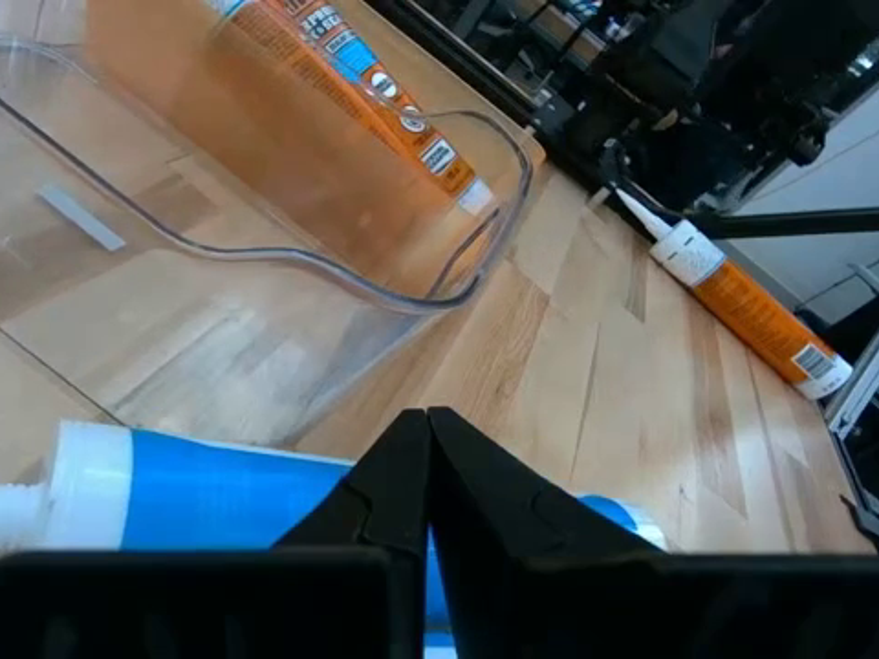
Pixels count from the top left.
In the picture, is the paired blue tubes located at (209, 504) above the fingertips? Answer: no
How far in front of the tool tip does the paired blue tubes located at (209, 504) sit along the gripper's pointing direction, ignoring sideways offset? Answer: roughly 3.0 centimetres
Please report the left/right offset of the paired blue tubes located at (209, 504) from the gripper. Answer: 5.3 centimetres left
